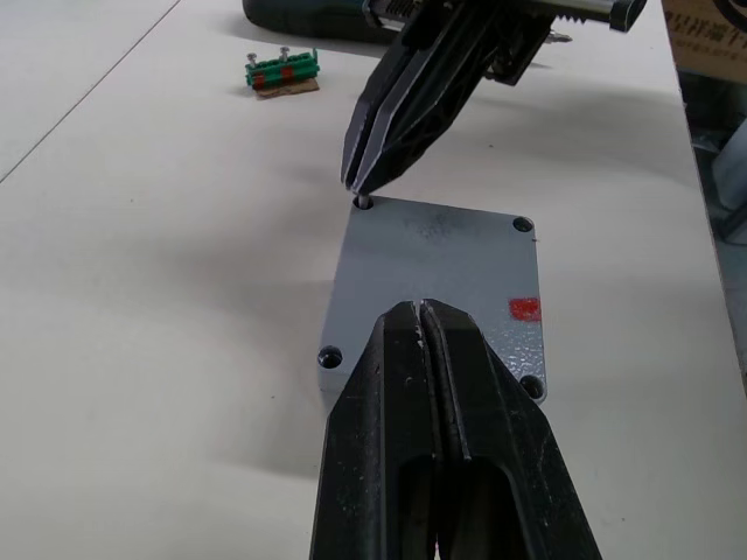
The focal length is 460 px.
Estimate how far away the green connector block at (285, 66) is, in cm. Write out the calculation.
Physical size ≈ 4.8 cm
Edges: (245, 75), (317, 60)
Size in pixels = sqrt((317 - 245)^2 + (75 - 60)^2) = 74 px
Depth = focal length * physical size / size in pixels = 460 * 4.8 / 74 = 29.8 cm
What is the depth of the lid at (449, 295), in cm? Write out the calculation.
Physical size ≈ 7.0 cm
Edges: (328, 305), (539, 289)
Size in pixels = sqrt((539 - 328)^2 + (305 - 289)^2) = 212 px
Depth = focal length * physical size / size in pixels = 460 * 7.0 / 212 = 15.2 cm
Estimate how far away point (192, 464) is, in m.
0.173
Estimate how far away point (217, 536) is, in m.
0.160
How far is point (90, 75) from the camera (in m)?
0.310
